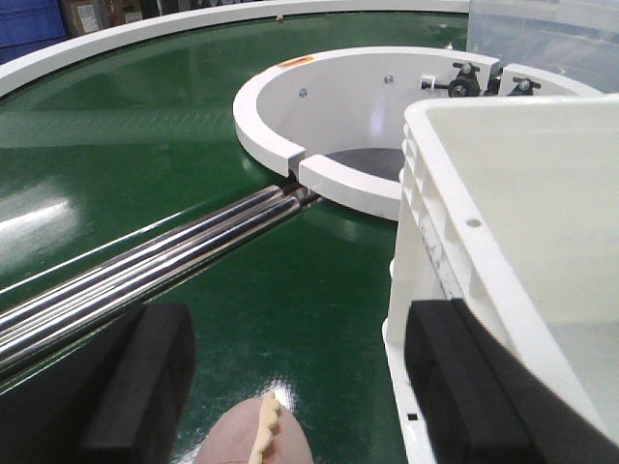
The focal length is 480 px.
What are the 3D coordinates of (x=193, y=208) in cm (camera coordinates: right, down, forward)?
(-14.3, -0.3, 64.3)

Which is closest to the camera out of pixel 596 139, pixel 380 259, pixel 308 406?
pixel 596 139

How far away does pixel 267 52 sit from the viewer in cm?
121.5

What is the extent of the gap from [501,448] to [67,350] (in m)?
0.471

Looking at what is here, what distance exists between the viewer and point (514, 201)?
373 mm

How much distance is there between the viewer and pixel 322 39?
130.0 cm

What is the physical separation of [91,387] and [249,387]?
1.137ft

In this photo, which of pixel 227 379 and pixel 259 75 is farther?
pixel 259 75

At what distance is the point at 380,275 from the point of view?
51.6 cm

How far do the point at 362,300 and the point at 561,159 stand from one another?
0.226m

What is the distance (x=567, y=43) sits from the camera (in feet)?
3.000

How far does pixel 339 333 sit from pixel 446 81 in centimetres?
74.3

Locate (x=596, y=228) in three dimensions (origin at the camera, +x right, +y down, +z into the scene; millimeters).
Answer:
(236, 14, 385)

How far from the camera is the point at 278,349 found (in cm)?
43.8

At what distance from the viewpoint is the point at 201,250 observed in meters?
0.565

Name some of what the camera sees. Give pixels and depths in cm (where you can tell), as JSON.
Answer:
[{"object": "box wall", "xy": [435, 261], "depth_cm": 26.3}, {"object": "pinkish-brown toy", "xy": [253, 439], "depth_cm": 29.6}, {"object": "white ring housing", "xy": [320, 135]}]

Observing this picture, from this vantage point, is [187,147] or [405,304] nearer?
[405,304]

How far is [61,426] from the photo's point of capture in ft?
0.238
